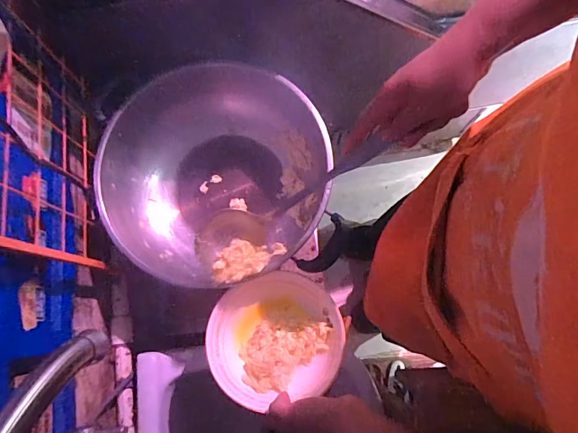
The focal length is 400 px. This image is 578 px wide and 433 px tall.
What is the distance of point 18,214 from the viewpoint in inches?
18.82

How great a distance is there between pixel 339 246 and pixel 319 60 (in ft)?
2.242

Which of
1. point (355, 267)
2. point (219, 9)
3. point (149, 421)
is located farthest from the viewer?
point (355, 267)

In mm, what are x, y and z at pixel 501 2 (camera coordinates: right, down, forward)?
(167, -168, 316)

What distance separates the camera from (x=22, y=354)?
437mm

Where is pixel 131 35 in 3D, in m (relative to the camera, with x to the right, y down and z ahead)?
(-0.210, -0.241, 0.539)

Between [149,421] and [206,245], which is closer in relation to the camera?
[206,245]

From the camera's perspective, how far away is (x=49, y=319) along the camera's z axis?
0.486 metres

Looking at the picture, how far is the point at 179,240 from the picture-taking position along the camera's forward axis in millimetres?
657

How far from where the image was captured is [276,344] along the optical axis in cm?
53.4

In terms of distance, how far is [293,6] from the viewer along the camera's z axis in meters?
0.530

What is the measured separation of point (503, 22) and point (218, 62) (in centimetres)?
39.6

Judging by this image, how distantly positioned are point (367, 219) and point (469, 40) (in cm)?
92.3

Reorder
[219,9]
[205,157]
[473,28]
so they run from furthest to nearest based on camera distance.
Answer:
[205,157] > [219,9] > [473,28]

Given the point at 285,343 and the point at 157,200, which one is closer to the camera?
the point at 285,343

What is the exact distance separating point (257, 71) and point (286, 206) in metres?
0.213

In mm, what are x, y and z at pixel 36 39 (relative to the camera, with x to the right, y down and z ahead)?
(-315, -221, 505)

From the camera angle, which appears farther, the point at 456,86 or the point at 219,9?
the point at 219,9

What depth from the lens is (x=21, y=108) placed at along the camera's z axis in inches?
20.37

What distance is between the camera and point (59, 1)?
19.25 inches

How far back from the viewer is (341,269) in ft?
3.959

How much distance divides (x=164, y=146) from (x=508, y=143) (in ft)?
1.699

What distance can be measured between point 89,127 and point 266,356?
15.97 inches
